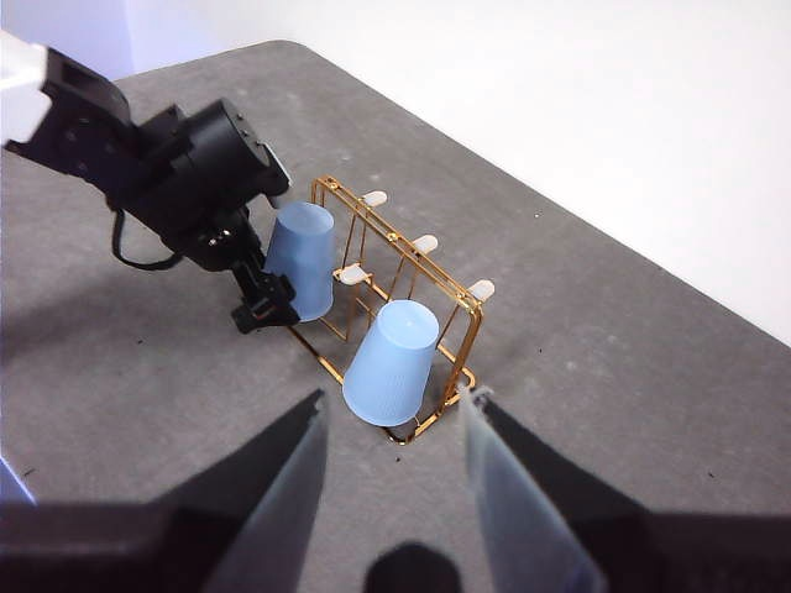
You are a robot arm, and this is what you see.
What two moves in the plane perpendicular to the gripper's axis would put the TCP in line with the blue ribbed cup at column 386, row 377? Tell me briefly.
Shift 17 millimetres to the left and 172 millimetres down.
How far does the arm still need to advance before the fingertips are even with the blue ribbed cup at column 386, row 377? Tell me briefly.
324 millimetres along the approach axis.
